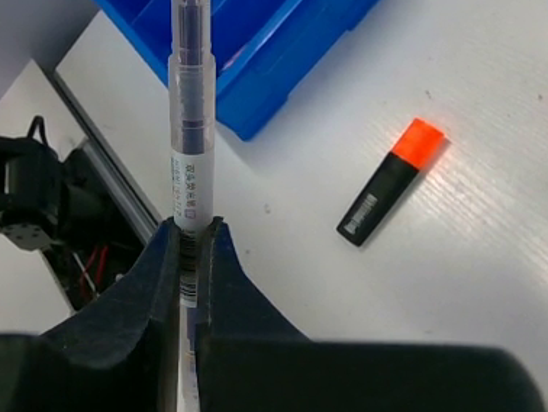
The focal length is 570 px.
From where the picture was taken, pixel (500, 106) is about 42 centimetres away.
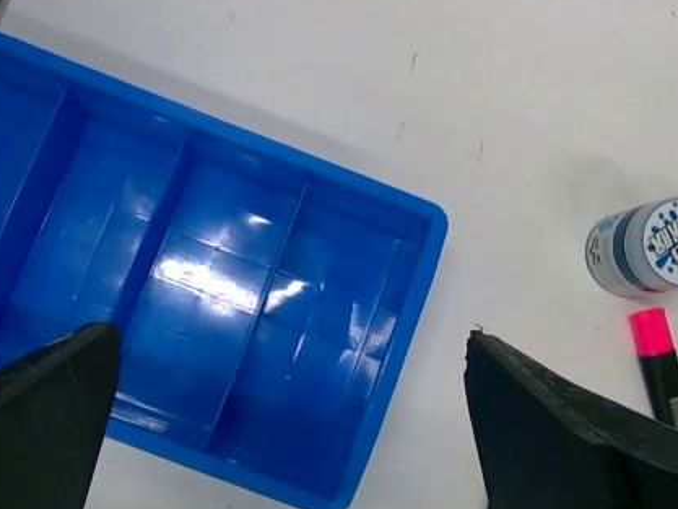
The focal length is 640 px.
From where the picture was taken, pixel (584, 391) is about 10 centimetres away.
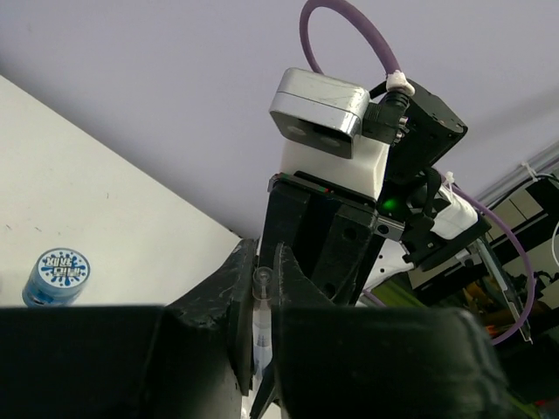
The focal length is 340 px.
From where the picture was taken, pixel (472, 235) is about 48 centimetres away.
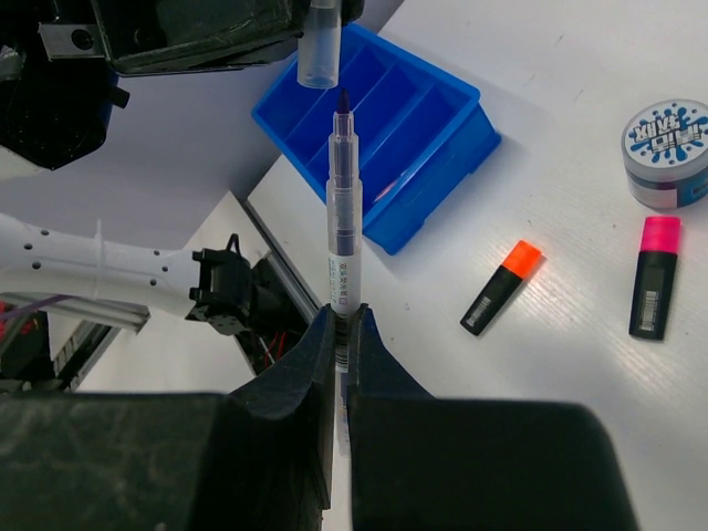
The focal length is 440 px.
From where the picture was taken, pixel (584, 273) is about 40 centimetres away.
